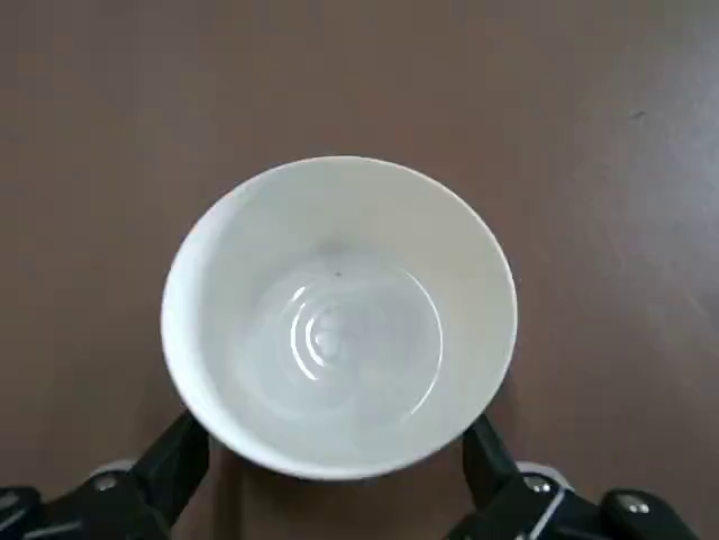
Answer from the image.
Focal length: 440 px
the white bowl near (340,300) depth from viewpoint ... 0.190 m
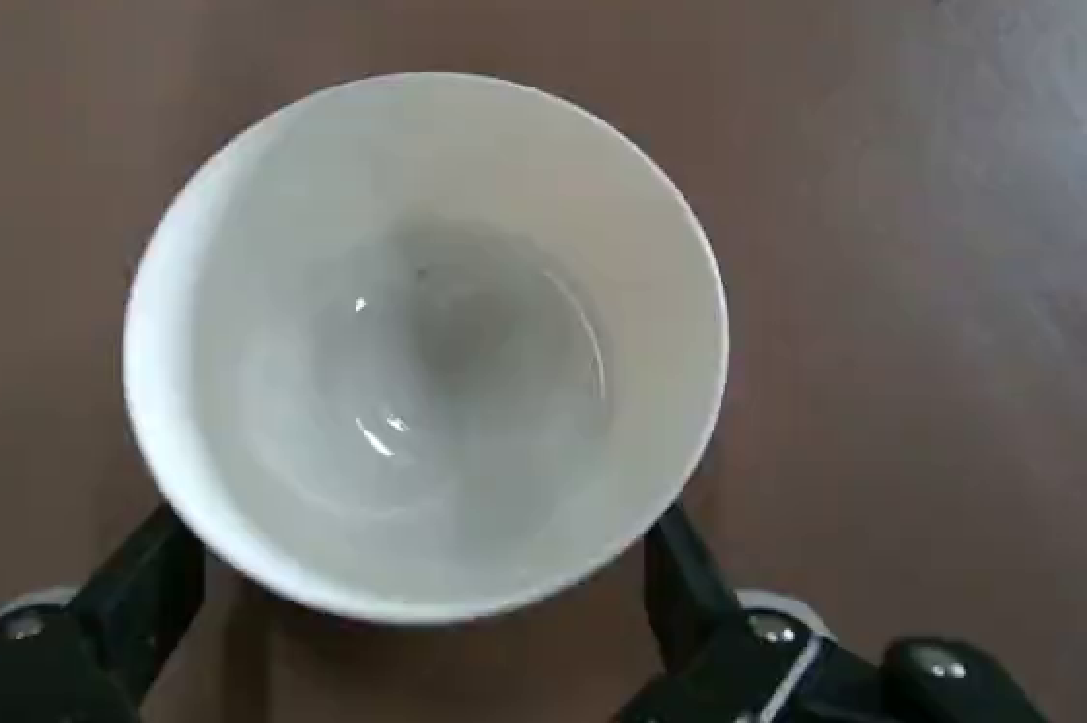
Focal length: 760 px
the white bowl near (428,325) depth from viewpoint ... 0.190 m
